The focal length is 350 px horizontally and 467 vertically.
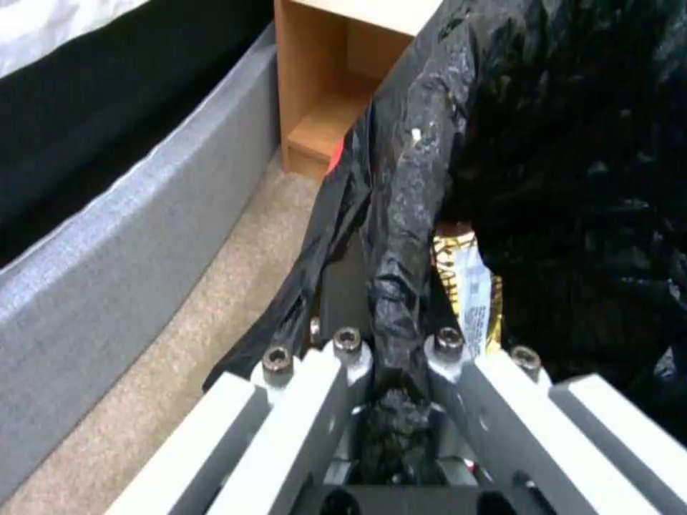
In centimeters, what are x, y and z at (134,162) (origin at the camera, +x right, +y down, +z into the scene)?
(-28.0, -9.5, 46.5)

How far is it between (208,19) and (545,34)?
52.7 centimetres

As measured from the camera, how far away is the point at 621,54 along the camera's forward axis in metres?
0.164

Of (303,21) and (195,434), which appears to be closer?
(195,434)

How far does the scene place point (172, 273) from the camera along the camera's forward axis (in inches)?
20.64

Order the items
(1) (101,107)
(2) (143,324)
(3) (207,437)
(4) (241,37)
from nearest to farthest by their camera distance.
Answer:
(3) (207,437) → (1) (101,107) → (2) (143,324) → (4) (241,37)

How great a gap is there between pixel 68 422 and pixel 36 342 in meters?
0.112

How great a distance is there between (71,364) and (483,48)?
19.80 inches

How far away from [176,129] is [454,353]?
52.7 cm

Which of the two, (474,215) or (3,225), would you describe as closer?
(474,215)

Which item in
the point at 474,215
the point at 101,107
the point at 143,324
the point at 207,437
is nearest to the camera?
the point at 207,437

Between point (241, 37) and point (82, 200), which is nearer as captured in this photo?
point (82, 200)

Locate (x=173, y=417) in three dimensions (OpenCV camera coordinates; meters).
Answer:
(-0.231, 0.164, 0.473)

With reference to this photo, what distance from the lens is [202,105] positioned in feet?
1.806

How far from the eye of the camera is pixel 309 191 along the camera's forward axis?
0.737m

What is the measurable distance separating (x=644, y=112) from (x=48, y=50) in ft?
1.561

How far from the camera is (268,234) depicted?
66.6 centimetres

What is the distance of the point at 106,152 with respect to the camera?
42.9cm

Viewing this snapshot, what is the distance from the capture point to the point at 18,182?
0.353m

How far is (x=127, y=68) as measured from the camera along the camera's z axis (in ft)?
1.404

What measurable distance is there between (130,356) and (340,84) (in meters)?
0.626

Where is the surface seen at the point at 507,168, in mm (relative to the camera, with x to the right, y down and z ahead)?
(94, -38, 200)

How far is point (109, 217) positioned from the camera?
41.9cm
